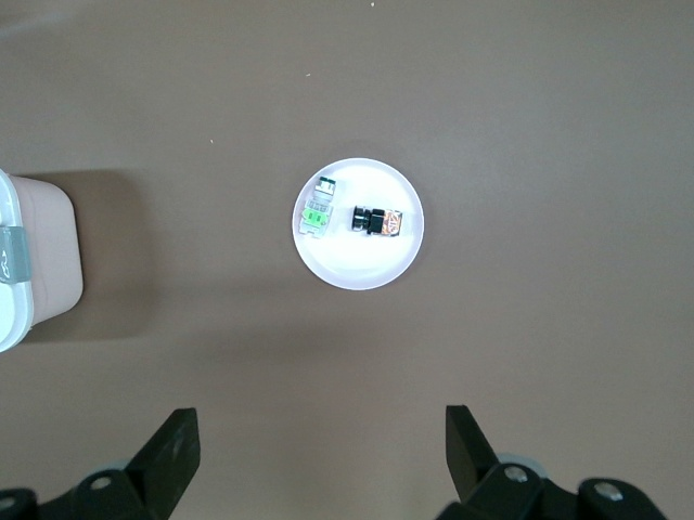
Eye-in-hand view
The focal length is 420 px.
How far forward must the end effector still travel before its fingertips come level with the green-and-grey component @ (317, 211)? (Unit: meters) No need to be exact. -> around 0.43 m
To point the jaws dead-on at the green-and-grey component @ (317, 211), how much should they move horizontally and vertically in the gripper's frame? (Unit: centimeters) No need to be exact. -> 3 cm left / 8 cm up
